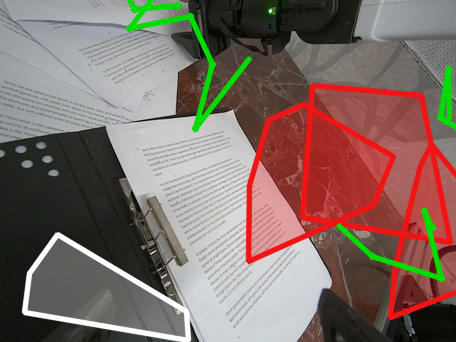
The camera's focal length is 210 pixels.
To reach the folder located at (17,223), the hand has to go left.
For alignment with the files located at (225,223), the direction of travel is right.
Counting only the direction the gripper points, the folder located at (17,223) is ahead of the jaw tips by 3.0 inches.
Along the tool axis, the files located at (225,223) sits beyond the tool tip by 5.9 inches.
